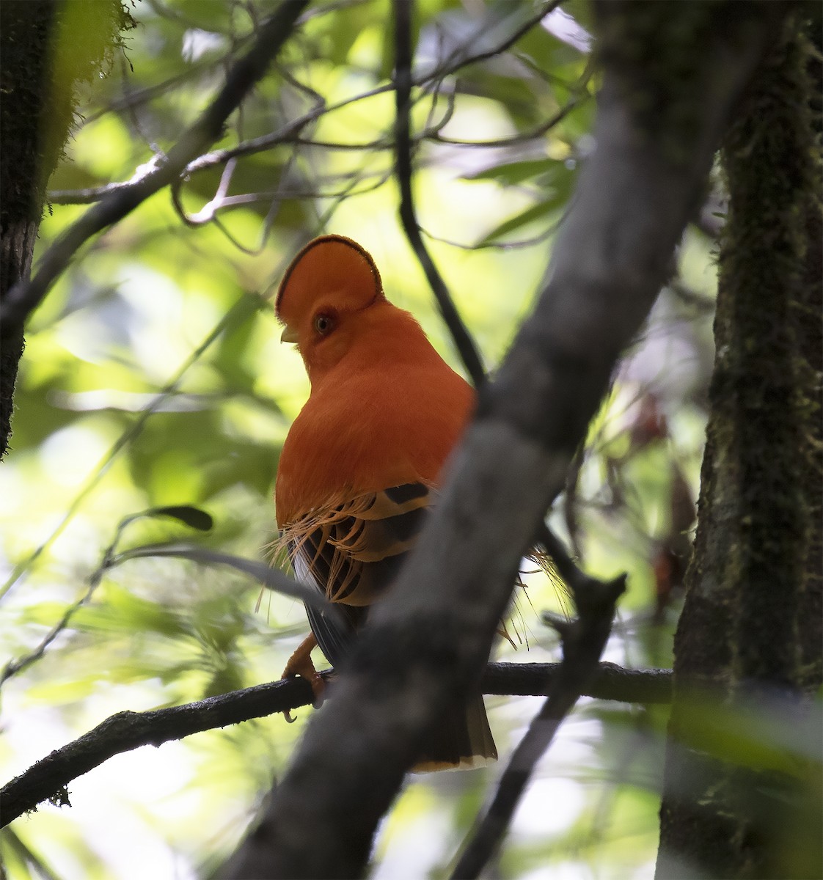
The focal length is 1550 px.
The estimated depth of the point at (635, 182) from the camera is 0.43 m.
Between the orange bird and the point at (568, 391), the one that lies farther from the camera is the orange bird.
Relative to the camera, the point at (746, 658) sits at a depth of 0.54 m.
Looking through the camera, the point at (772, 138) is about 0.59 m away.
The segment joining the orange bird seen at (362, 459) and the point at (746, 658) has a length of 0.25 m.
